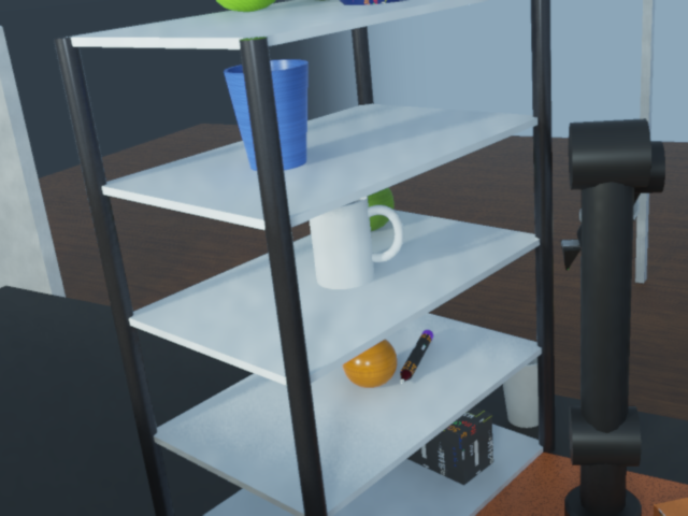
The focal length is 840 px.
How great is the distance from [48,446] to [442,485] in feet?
1.945

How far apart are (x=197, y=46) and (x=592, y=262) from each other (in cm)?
43.0

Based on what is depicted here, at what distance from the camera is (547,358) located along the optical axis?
1064mm

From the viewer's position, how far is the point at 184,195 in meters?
0.794

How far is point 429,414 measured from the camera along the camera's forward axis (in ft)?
3.091

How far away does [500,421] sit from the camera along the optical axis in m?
1.194

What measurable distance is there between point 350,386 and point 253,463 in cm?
17.9

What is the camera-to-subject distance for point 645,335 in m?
2.800

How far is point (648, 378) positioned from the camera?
8.339ft

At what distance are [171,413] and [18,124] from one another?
5.768 feet

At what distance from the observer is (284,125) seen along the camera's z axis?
82.4 centimetres

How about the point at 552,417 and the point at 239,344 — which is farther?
the point at 552,417

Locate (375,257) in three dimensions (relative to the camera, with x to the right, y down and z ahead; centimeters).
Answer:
(3.5, -0.1, 93.7)

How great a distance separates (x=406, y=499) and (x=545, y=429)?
210 mm

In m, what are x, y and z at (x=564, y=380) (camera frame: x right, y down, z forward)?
(0.680, 0.375, 2.586)

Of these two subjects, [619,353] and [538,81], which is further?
[538,81]

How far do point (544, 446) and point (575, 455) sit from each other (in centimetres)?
21.3

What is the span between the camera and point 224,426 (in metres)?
0.963

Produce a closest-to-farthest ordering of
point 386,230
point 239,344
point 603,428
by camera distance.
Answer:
point 239,344, point 603,428, point 386,230

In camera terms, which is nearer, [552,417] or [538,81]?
[538,81]

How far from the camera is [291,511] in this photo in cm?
81.3

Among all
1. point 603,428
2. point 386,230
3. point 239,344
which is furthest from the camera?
point 386,230

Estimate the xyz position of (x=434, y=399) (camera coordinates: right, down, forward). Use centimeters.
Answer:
(10.5, 16.3, 97.1)
